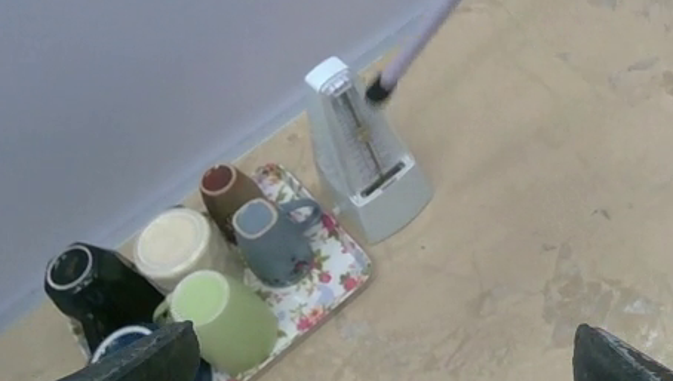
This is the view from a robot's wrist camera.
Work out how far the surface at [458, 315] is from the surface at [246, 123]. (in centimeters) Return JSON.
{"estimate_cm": 38.6}

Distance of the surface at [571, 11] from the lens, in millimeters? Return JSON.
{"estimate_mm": 819}

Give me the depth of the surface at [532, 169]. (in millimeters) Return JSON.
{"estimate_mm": 699}

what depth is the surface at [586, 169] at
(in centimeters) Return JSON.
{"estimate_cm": 68.0}

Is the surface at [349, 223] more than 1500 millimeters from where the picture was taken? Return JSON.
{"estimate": false}

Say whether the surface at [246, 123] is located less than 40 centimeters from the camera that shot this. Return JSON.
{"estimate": false}

